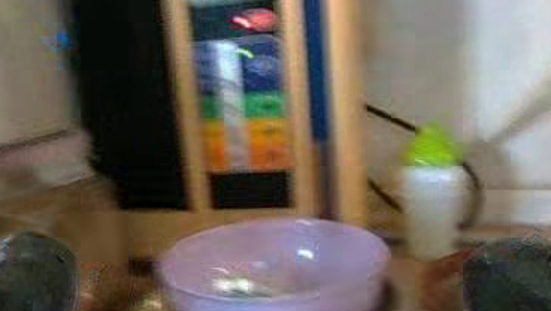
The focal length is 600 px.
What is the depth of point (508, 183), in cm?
57.4
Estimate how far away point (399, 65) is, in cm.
57.2
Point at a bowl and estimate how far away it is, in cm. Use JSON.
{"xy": [318, 268], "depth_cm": 41.9}
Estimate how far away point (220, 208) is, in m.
0.492
